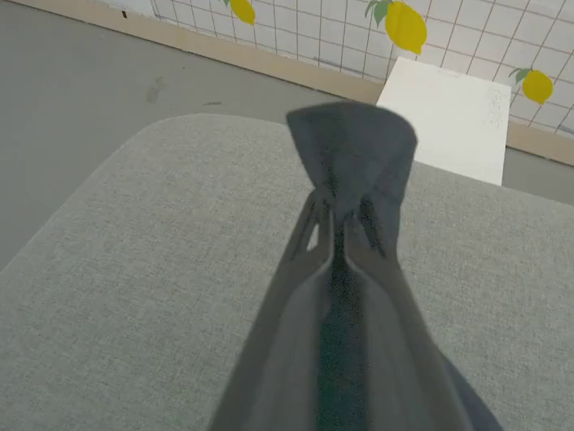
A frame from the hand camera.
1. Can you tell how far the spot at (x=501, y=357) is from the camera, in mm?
220 mm
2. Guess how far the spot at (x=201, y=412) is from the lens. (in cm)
21.5 cm
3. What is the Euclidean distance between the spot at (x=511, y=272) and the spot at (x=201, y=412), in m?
0.201 m
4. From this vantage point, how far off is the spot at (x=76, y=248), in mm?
280 mm
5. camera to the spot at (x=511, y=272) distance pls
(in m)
0.252 m
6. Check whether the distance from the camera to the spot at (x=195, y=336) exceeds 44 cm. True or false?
false
